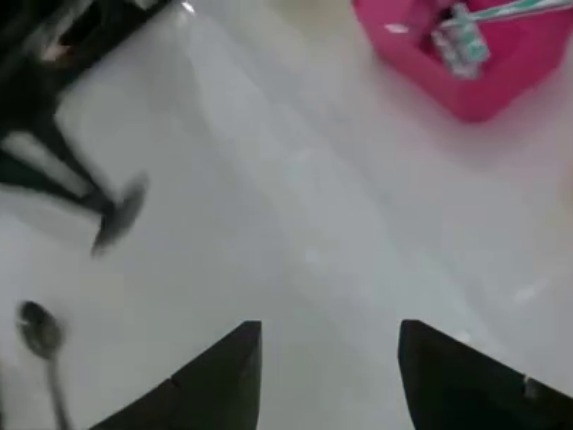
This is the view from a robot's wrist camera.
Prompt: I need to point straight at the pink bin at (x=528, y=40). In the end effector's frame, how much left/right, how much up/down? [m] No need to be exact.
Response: Right by 0.18 meters, up by 0.09 meters.

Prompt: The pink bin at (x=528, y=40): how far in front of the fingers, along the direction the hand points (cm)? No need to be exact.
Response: 30 centimeters.

